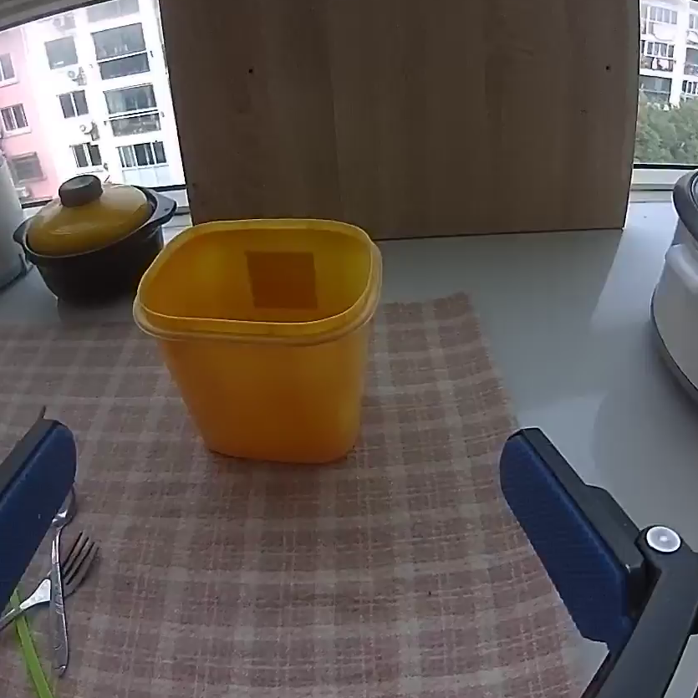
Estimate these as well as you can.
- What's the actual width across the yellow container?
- Just about 13 cm.
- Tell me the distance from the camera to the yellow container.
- 27 cm or so.
